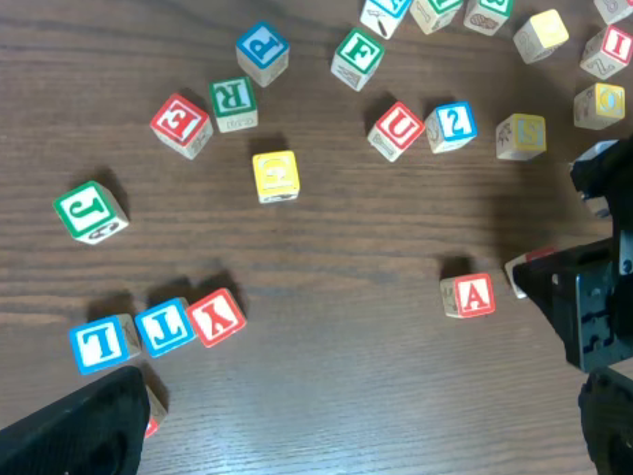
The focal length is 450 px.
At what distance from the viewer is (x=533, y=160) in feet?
1.253

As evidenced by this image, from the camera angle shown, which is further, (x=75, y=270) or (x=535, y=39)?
(x=535, y=39)

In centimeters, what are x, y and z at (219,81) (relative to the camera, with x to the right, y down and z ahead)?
(-7.6, -12.4, 36.1)

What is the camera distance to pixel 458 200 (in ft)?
1.213

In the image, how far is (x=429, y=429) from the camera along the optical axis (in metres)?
0.344

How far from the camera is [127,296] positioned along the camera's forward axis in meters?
0.334

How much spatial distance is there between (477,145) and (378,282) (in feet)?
0.494

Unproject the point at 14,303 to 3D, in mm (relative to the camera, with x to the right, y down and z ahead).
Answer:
(-208, 45, 326)

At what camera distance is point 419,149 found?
0.372 m

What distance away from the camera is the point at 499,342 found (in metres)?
0.358

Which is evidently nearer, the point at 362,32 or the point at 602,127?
the point at 362,32

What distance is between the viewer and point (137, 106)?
35.2cm

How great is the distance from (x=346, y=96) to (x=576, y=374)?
308 millimetres

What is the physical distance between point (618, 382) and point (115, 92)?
371 mm

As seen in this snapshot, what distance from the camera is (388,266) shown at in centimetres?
35.6

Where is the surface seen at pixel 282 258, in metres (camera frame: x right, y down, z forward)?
(-0.026, 0.016, 0.349)

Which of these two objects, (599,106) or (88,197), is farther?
(599,106)

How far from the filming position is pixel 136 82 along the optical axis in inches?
13.95

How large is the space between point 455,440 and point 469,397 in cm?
3.5

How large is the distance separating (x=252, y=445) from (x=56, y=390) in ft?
0.458

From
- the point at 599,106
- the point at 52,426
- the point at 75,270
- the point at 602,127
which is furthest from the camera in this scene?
the point at 602,127

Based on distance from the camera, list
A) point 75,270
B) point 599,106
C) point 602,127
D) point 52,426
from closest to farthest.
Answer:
1. point 52,426
2. point 75,270
3. point 599,106
4. point 602,127

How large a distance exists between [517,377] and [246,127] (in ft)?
0.986
